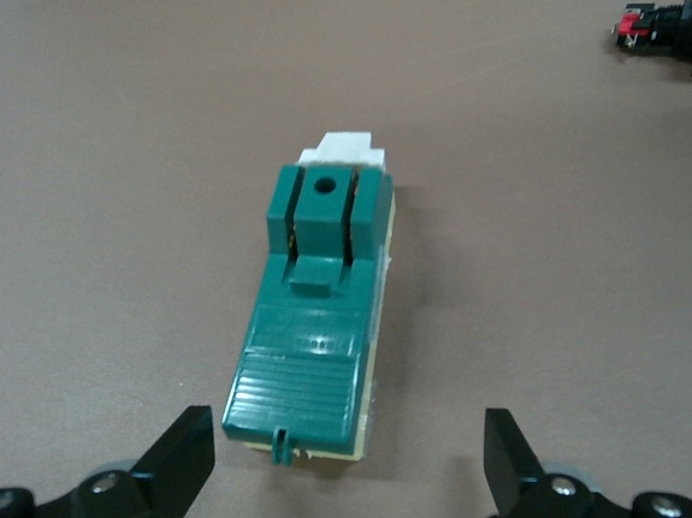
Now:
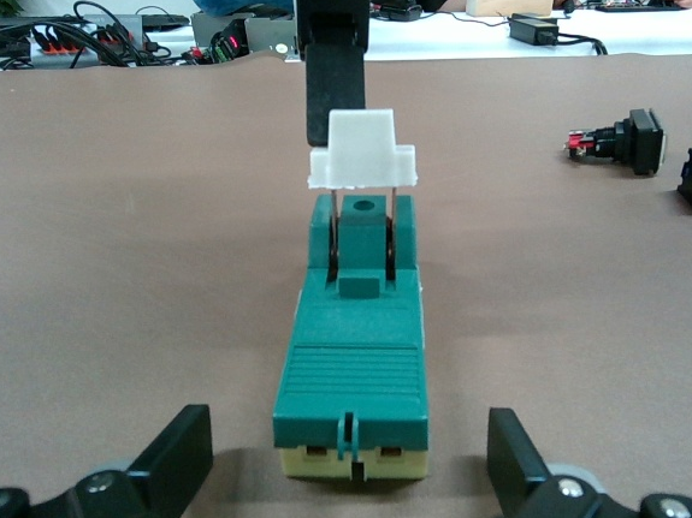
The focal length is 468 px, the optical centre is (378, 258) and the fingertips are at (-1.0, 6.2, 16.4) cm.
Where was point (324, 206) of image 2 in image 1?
[284, 187]
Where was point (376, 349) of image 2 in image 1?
[316, 360]
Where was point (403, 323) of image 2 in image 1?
[345, 332]
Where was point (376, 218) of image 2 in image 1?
[334, 206]
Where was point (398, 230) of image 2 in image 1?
[354, 224]
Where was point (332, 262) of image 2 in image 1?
[292, 249]
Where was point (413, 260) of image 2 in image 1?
[373, 248]
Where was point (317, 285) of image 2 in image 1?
[274, 278]
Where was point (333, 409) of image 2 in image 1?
[270, 424]
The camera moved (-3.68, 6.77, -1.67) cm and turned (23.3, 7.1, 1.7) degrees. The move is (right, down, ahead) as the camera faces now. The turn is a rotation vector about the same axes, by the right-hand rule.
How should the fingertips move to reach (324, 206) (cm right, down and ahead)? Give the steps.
Match in image 1: (284, 187)
Lens distortion: small
With the camera's turn undone = (284, 187) rotated by (-23.3, -7.1, -1.7) degrees = (219, 386)
Parallax in y = 386 - 206 = 180 px
Pixels from centre = 386 - 258 = 128 px
Depth = (focal length × move down - pixels from centre × move ahead) / parallax = (468 × 6.77 - 128 × (-1.67)) / 180 = (3168.36 - (-213.76)) / 180 = 3382.12 / 180 = 18.8 cm
Right of the camera = (x - centre x) × depth / focal length = (324 - 378) × 18.8 / 468 = -2.2 cm
Down from the camera = (y - centre y) × depth / focal length = (206 - 258) × 18.8 / 468 = -2.1 cm
From the fingertips = (right, down, depth) - fingertips = (-2.2, -2.1, 18.8) - (-1.0, 6.2, 16.4) = (-1.2, -8.3, 2.4) cm
Between the fingers? no
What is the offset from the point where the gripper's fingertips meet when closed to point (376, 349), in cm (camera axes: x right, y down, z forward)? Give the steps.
Match in image 1: (316, 360)
Lens distortion: small
With the camera's turn undone = (316, 360) rotated by (-23.3, -7.1, -1.7) degrees = (243, 603)
Parallax in y = 603 - 349 = 254 px
Pixels from centre = 603 - 258 = 345 px
Depth = (focal length × move down - pixels from centre × move ahead) / parallax = (468 × 6.77 - 345 × (-1.67)) / 254 = (3168.36 - (-576.15)) / 254 = 3744.51 / 254 = 14.7 cm
Right of the camera = (x - centre x) × depth / focal length = (376 - 378) × 14.7 / 468 = -0.1 cm
Down from the camera = (y - centre y) × depth / focal length = (349 - 258) × 14.7 / 468 = 2.9 cm
From the fingertips = (right, down, depth) - fingertips = (-0.1, 2.9, 14.7) - (-1.0, 6.2, 16.4) = (0.9, -3.3, -1.7) cm
Between the fingers? no
